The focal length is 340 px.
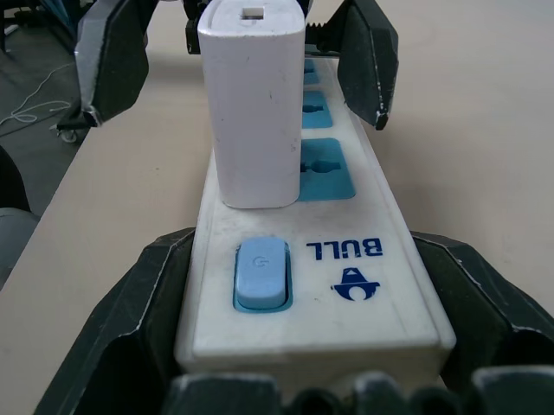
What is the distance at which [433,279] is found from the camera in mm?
79

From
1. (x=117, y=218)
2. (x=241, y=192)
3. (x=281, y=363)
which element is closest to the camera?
(x=281, y=363)

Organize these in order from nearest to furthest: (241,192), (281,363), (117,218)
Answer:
(281,363) < (241,192) < (117,218)

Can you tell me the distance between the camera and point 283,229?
0.085 meters

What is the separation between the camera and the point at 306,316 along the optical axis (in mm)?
69

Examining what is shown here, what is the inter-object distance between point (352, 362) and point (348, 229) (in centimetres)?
3.1

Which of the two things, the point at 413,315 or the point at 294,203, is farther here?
the point at 294,203

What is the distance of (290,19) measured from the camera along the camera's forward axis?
75 mm

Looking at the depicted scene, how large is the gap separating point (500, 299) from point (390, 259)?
0.023m

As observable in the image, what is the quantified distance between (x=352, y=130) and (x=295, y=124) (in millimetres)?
45

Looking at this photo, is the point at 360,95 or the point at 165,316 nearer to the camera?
the point at 165,316

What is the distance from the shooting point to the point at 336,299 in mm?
71

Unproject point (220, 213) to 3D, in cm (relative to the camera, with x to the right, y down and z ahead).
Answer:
(-1.4, 0.2, 9.1)

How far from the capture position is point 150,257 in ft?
0.242

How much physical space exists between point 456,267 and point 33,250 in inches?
5.91

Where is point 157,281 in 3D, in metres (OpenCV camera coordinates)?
(-0.022, 0.015, 0.067)

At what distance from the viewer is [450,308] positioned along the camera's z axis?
2.81 inches

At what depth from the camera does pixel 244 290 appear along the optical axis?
0.069m

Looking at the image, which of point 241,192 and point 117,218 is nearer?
point 241,192

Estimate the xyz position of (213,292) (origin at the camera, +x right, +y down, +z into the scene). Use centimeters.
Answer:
(-1.2, 1.8, 7.2)

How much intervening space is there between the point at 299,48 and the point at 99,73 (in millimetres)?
48

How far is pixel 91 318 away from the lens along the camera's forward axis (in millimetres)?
61

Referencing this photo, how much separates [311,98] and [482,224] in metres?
0.089
